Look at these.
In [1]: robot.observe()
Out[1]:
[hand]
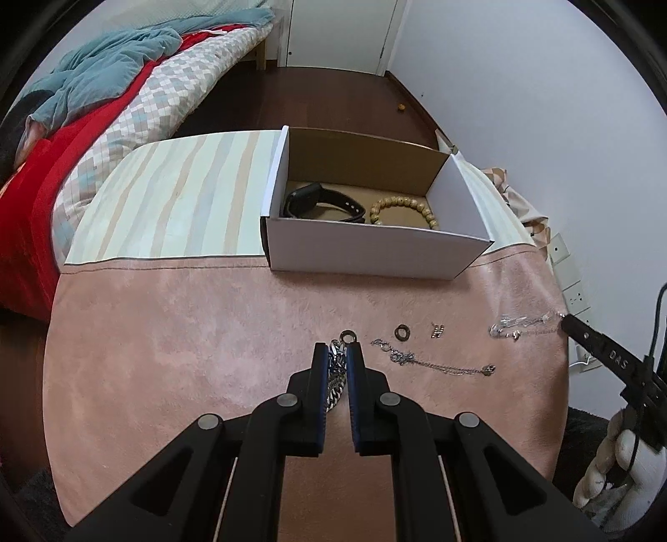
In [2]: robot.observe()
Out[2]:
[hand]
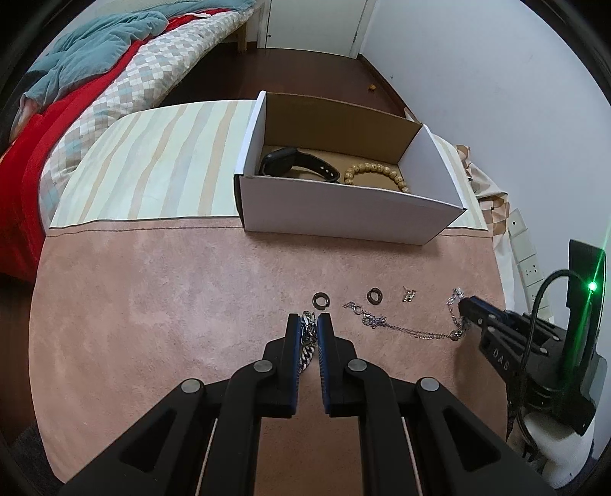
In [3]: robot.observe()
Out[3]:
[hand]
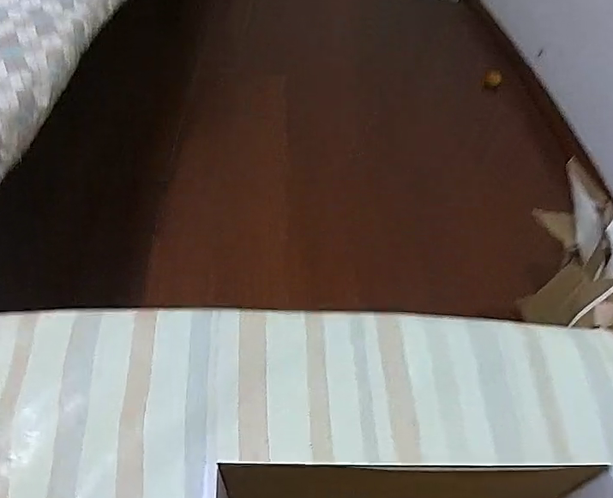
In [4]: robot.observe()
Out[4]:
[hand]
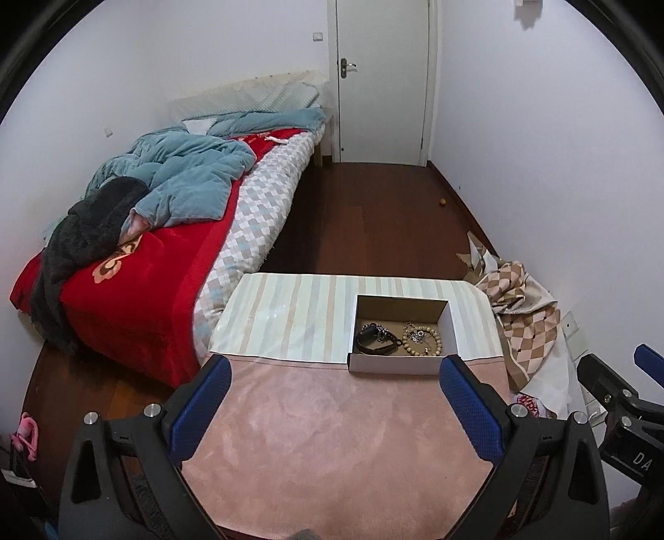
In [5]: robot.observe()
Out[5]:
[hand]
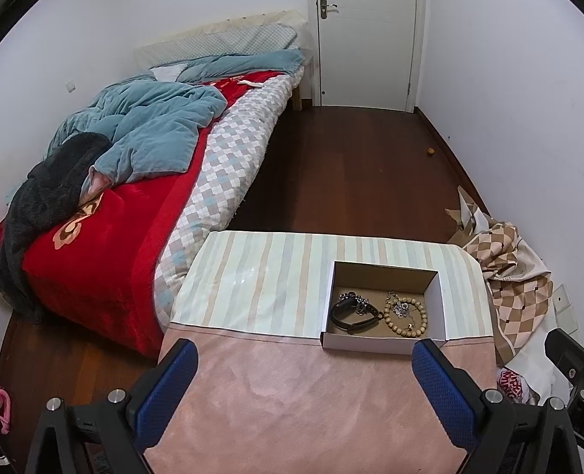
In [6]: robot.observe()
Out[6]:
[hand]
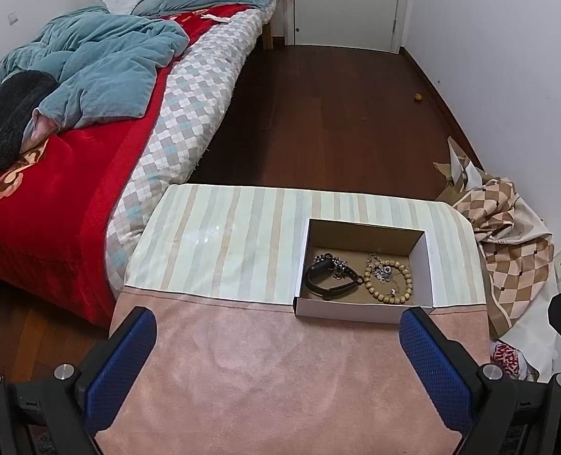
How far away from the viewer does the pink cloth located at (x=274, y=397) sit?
336 millimeters

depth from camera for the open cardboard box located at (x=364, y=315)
370 millimeters

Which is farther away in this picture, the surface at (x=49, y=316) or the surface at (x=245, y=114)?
the surface at (x=245, y=114)

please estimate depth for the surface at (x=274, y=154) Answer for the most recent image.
1261 millimeters

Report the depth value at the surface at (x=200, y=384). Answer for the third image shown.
278 millimeters

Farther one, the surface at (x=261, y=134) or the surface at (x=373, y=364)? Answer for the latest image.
the surface at (x=261, y=134)

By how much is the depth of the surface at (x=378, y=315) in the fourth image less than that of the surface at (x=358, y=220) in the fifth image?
693 millimeters

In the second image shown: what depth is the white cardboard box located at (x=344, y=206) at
164 millimeters

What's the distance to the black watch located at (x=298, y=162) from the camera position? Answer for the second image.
217 millimeters

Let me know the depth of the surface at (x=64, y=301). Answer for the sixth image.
553 millimeters

